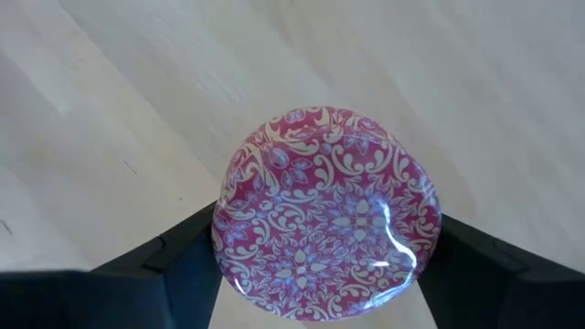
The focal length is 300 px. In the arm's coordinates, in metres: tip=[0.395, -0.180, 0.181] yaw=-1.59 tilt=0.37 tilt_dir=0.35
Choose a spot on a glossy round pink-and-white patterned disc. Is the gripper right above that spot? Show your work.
Glossy round pink-and-white patterned disc: pixel (326, 212)
Going straight down, the gripper lands at: (319, 212)
Gap right in the picture ≈ 0.004 m
Gap up in the picture ≈ 0.006 m
Picture right, in the arm's axes = (cos(yaw), sin(yaw)) = (cos(-1.59), sin(-1.59)) = (-0.019, -1.000)
Picture up, in the arm's axes = (-sin(yaw), cos(yaw)) = (1.000, -0.019)
Move = gap right * picture right + gap up * picture up = 0.004 * (-0.019, -1.000) + 0.006 * (1.000, -0.019) = (0.006, -0.004) m
New position = tip + move = (0.395, -0.180) + (0.006, -0.004) = (0.401, -0.184) m
Distance to move = sqrt(0.006^2 + (-0.004)^2) = 0.007 m
Lined up (within 0.02 m)? 0.007 < 0.02, so yes
